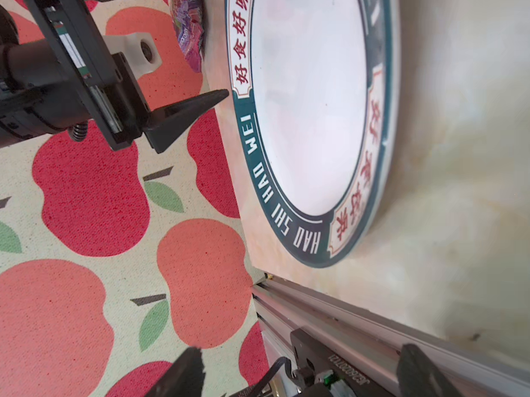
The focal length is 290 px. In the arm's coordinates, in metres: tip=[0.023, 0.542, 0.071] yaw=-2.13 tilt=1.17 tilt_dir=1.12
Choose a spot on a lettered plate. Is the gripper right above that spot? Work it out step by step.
Lettered plate: at (310, 4)
Spot straight below the gripper: (414, 306)
Offset right in the picture ≈ -0.088 m
Offset up in the picture ≈ 0.093 m
Picture right, in the arm's axes = (cos(yaw), sin(yaw)) = (cos(-2.13), sin(-2.13)) = (-0.531, -0.848)
Picture up, in the arm's axes = (-sin(yaw), cos(yaw)) = (0.848, -0.531)
Move = offset right * picture right + offset up * picture up = -0.088 * (-0.531, -0.848) + 0.093 * (0.848, -0.531) = (0.126, 0.025) m
Target = tip + move = (0.023, 0.542) + (0.126, 0.025) = (0.149, 0.567) m
Distance to move = sqrt(0.126^2 + 0.025^2) = 0.128 m
Lined up (within 0.02 m)? 0.128 >= 0.02, so no
